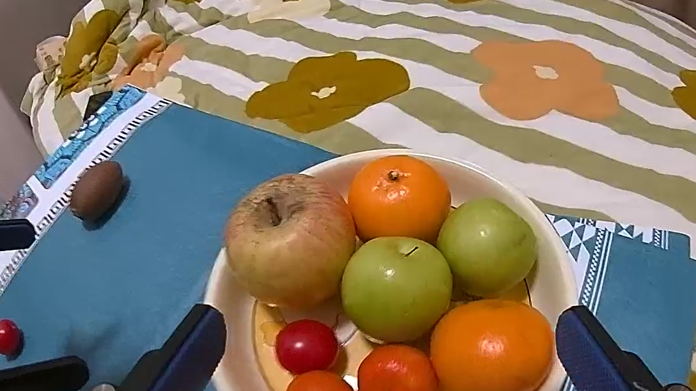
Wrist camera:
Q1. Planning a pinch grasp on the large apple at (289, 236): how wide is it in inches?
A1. 2.7

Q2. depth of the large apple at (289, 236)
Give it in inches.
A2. 7.1

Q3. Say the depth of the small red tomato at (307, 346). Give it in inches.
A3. 7.2

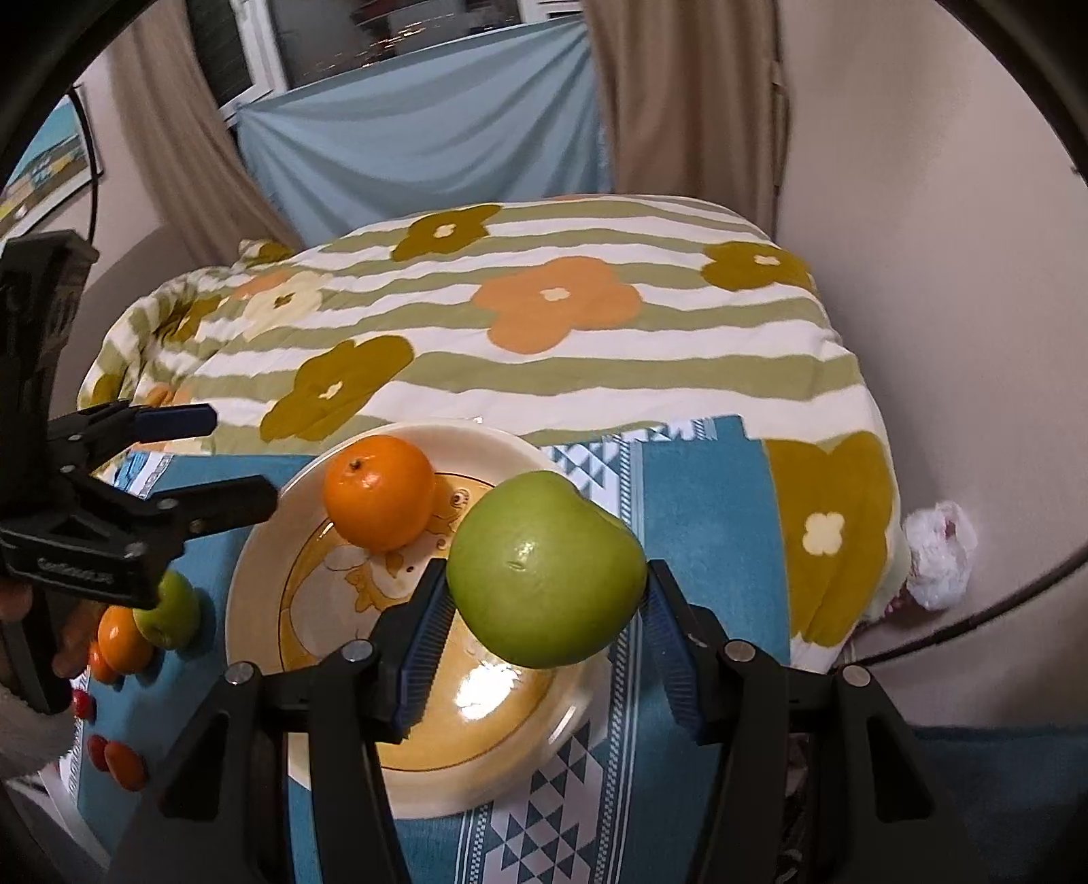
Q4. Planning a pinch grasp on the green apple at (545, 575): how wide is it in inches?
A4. 2.0

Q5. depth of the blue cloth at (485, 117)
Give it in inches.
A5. 38.4

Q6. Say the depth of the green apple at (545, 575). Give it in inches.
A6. 3.7

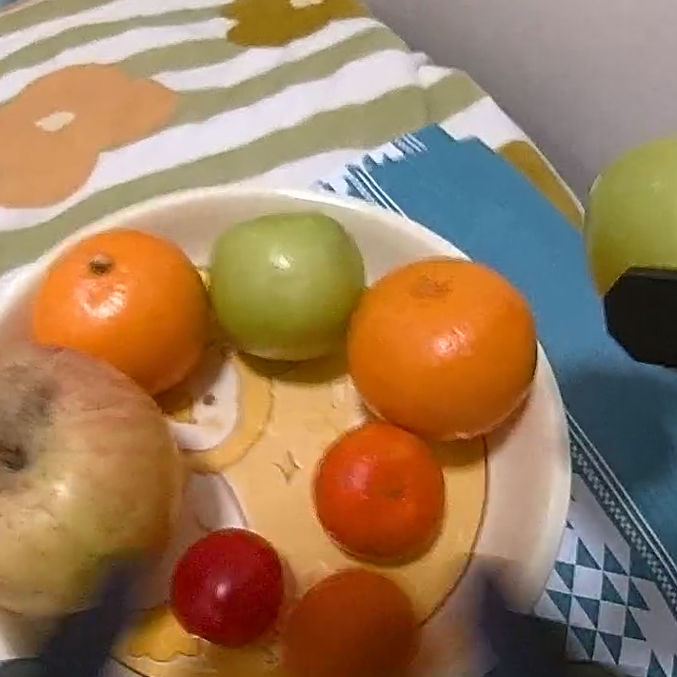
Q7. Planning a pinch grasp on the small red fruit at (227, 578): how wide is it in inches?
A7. 1.2

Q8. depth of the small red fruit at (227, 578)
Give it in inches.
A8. 5.8

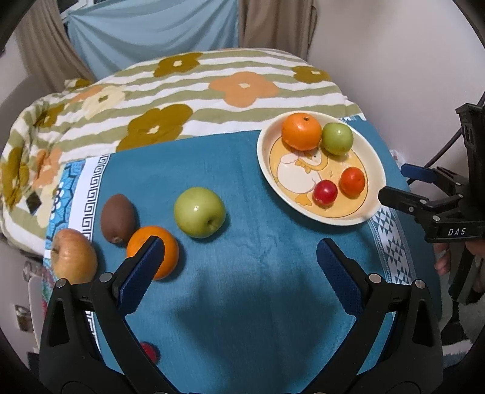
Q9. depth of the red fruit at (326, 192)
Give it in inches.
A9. 8.2

